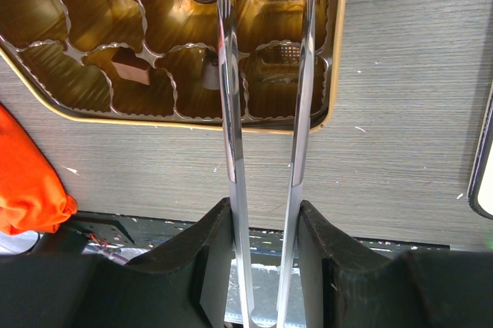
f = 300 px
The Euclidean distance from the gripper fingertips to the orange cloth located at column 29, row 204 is 36.1 cm.
